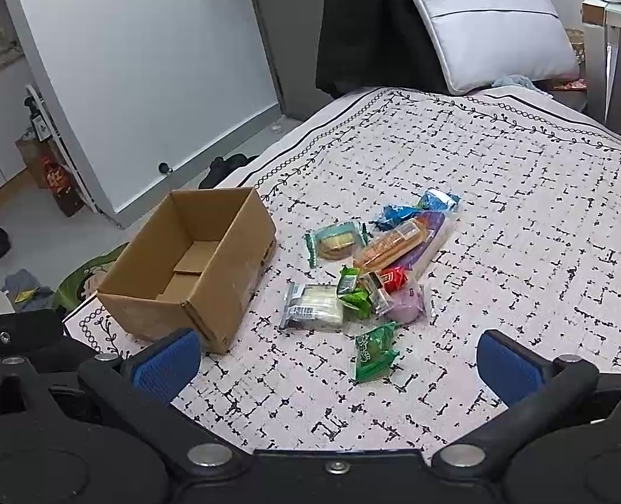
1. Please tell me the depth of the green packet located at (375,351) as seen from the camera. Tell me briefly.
The distance from the camera to the green packet located at (375,351) is 40.4 centimetres.
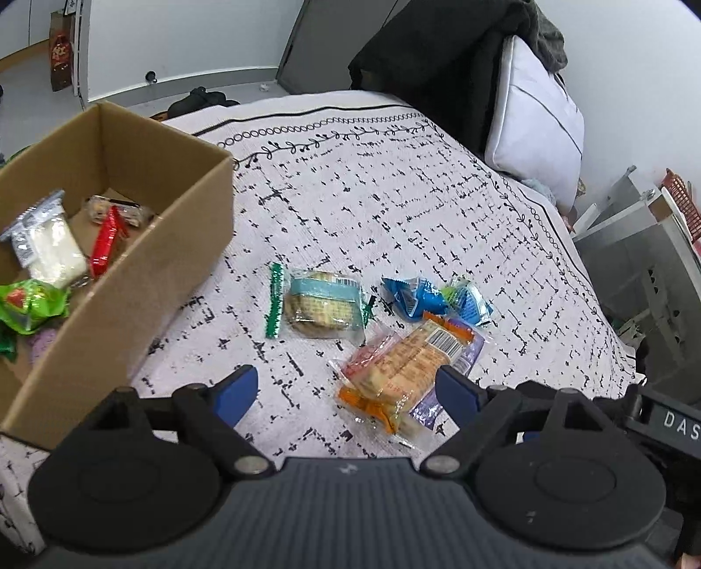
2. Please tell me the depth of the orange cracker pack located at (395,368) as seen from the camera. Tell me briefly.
The distance from the camera to the orange cracker pack located at (395,368) is 21.4 centimetres.
